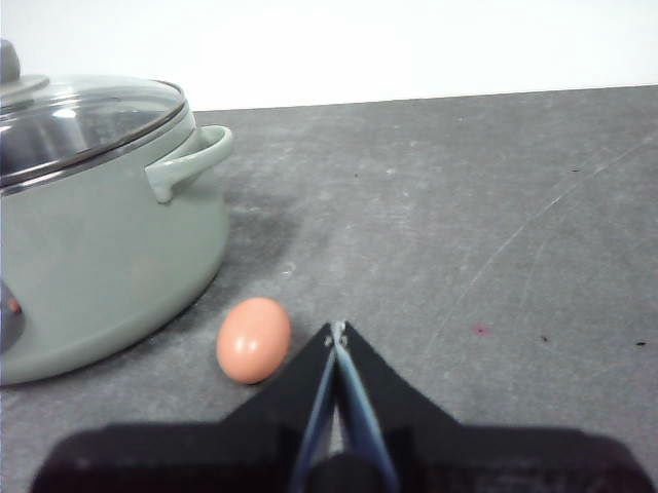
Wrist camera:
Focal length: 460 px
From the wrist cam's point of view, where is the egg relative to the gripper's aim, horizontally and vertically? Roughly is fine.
The move is 48 millimeters left and 75 millimeters down.
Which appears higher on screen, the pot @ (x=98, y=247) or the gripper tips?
In the 2D image, the pot @ (x=98, y=247) appears higher than the gripper tips.
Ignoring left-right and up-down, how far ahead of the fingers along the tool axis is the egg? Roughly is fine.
Looks like 115 millimeters.
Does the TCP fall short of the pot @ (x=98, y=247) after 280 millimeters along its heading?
nope
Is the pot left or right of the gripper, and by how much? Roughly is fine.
135 millimeters left, roughly.
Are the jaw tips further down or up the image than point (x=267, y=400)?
In the image, the jaw tips appear further up.
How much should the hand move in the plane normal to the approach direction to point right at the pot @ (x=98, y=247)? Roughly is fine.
To center the pot @ (x=98, y=247) on the tool axis, the gripper moves 135 millimeters left and 24 millimeters down.
